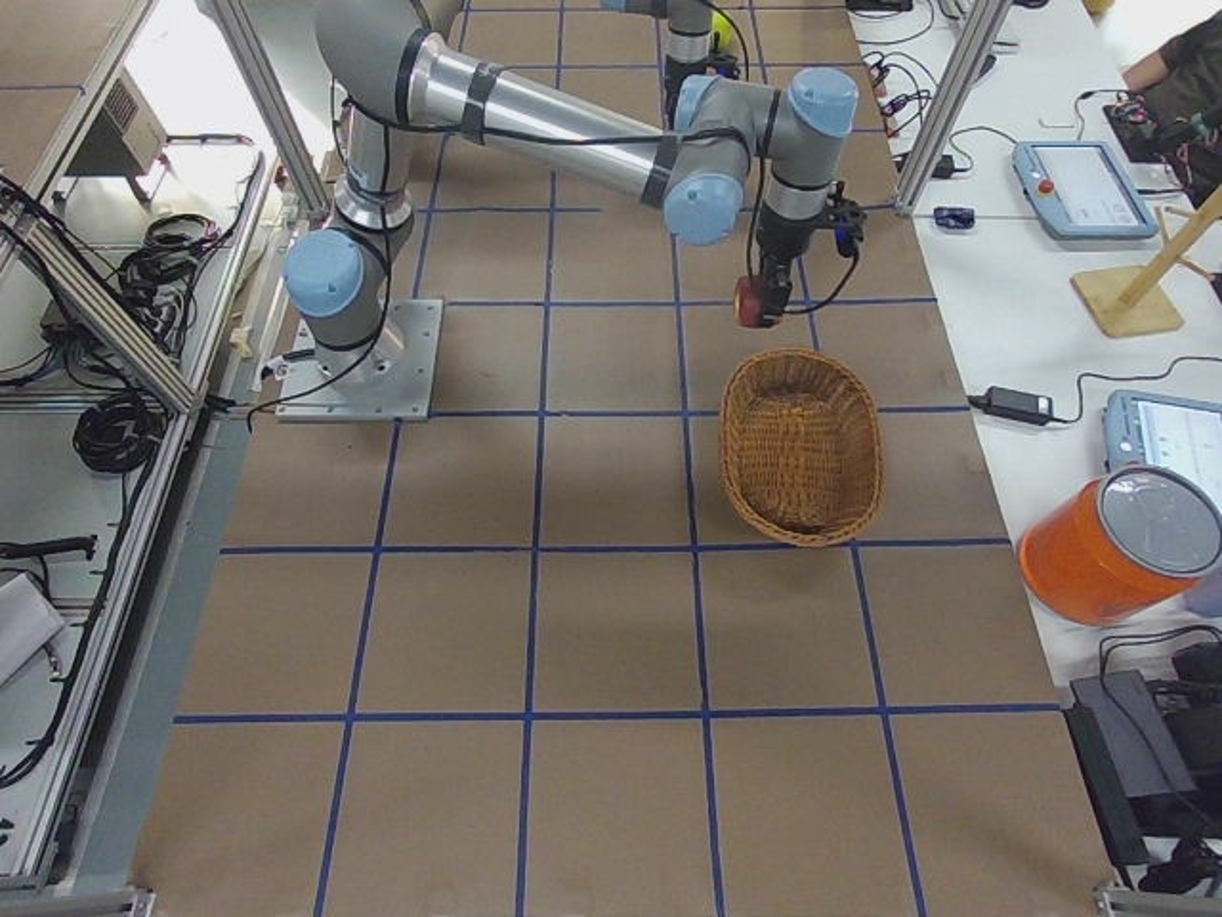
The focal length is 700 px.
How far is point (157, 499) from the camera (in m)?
1.851
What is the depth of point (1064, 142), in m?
1.634
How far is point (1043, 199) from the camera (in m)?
1.493
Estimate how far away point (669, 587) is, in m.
1.032
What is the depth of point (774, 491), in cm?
109.0
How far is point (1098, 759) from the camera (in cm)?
91.0
